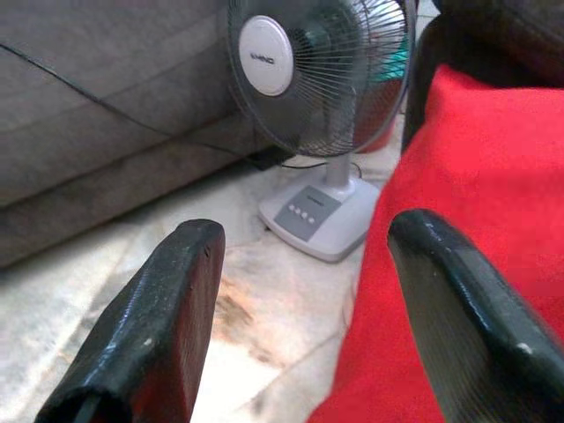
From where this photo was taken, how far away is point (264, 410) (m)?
It's about 0.525 m away.
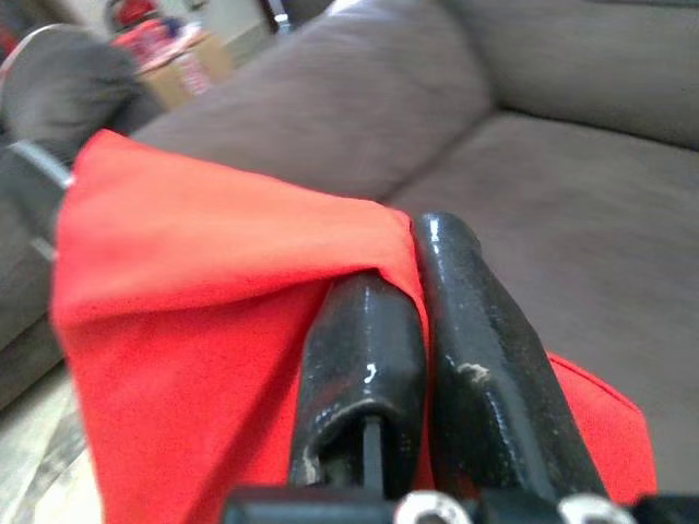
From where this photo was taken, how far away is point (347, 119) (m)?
It's about 0.507 m away.
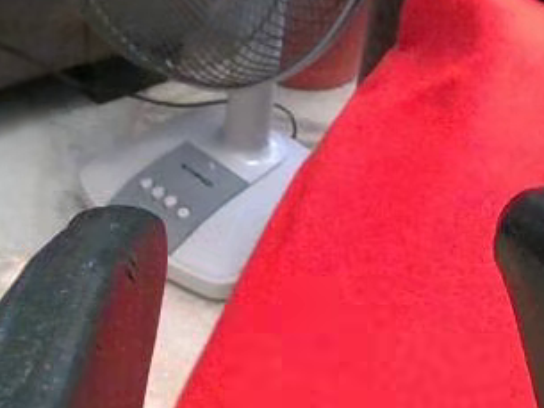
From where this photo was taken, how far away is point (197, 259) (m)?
It's about 0.688 m away.
